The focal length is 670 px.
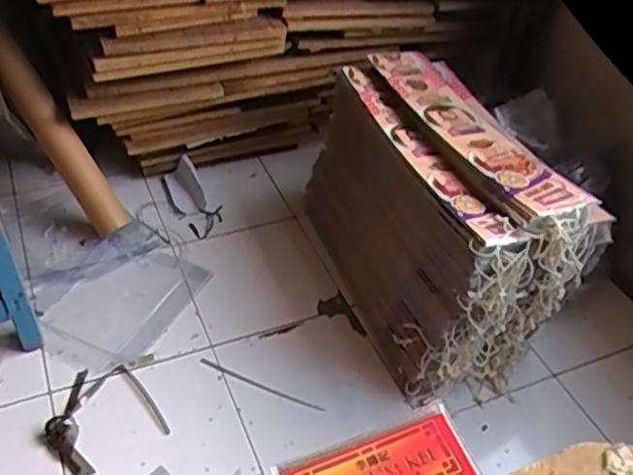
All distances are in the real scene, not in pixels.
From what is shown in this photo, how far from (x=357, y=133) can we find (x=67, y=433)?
2.949 ft

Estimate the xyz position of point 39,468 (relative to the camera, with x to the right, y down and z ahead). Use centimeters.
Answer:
(-49.6, 41.4, 120.0)

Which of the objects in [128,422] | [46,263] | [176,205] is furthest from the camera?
[176,205]

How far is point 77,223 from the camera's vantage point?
180.9 centimetres

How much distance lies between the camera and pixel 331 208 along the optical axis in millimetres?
1764

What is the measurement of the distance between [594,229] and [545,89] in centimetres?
73.8

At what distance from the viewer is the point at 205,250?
1.745 meters

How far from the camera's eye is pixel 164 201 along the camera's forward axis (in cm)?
187.1

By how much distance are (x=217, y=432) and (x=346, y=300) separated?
44.5cm

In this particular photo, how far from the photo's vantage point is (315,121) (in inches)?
81.90

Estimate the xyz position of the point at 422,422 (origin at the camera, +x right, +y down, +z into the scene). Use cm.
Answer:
(6.7, 11.8, 42.7)

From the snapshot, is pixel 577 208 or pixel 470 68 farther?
pixel 470 68

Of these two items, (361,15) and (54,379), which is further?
(361,15)

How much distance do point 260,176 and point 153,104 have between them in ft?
1.297

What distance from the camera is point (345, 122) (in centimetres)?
164.0

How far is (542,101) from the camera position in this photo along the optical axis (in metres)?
1.812

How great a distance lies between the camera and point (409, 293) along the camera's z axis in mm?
1369

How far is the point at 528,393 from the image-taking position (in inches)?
56.07

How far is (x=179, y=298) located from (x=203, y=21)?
0.652 meters

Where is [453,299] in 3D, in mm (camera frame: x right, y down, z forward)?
(245, 110, 1200)

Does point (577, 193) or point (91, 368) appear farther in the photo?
point (91, 368)

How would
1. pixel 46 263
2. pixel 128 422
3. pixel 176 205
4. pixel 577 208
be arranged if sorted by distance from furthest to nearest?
pixel 176 205, pixel 46 263, pixel 128 422, pixel 577 208

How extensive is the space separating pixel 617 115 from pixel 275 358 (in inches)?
40.13
